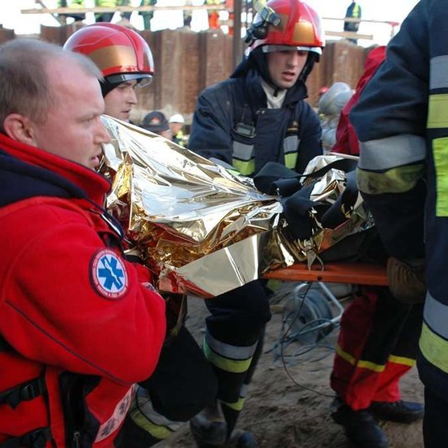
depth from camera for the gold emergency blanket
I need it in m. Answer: 2.28 m
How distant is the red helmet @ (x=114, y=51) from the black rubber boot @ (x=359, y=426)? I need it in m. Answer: 1.42 m
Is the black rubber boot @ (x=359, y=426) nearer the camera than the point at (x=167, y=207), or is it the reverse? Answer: The point at (x=167, y=207)
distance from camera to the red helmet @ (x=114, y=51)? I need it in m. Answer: 2.85 m
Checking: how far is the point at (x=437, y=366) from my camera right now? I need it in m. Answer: 1.87 m
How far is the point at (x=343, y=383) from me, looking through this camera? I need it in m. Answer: 2.91 m
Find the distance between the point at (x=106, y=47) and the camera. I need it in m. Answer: 2.86 m
